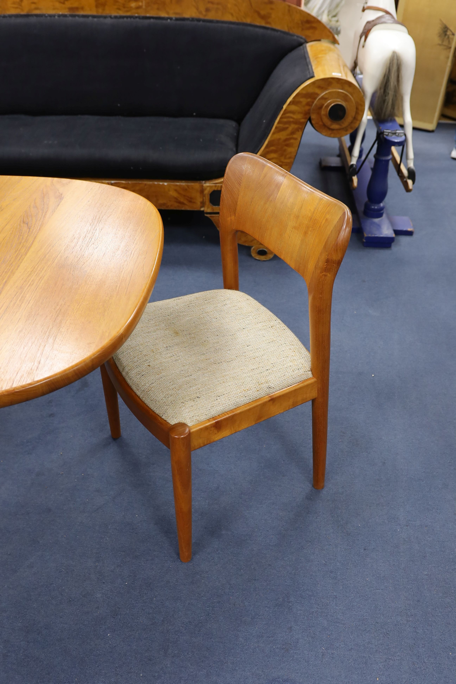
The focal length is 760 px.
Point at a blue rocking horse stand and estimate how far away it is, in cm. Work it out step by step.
Location: (376, 184)
Edge pixels: (374, 120), (379, 246)
Size in pixels = √((379 − 374)² + (246 − 120)²) = 126 px
True size ≈ 50.4 cm
Distance = focal length × true size ÷ size in pixels = 760 × 50.4 ÷ 126 = 304.0 cm
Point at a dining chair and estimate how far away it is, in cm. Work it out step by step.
Location: (234, 334)
Edge pixels: (180, 555), (308, 186)
Size in pixels = √((308 − 180)² + (555 − 186)²) = 391 px
True size ≈ 86.8 cm
Distance = focal length × true size ÷ size in pixels = 760 × 86.8 ÷ 391 = 168.7 cm
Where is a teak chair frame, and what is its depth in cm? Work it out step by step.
Location: (314, 260)
Edge pixels: (180, 555), (306, 183)
Size in pixels = √((306 − 180)² + (555 − 183)²) = 393 px
True size ≈ 85.6 cm
Distance = focal length × true size ÷ size in pixels = 760 × 85.6 ÷ 393 = 165.5 cm
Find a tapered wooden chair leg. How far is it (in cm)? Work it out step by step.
Location: (182, 485)
Edge pixels: (179, 423), (186, 562)
Size in pixels = √((186 − 179)² + (562 − 423)²) = 139 px
True size ≈ 30.0 cm
Distance = focal length × true size ÷ size in pixels = 760 × 30.0 ÷ 139 = 164.0 cm
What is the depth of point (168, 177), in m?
2.777
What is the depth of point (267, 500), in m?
1.938
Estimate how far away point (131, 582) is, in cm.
175.8
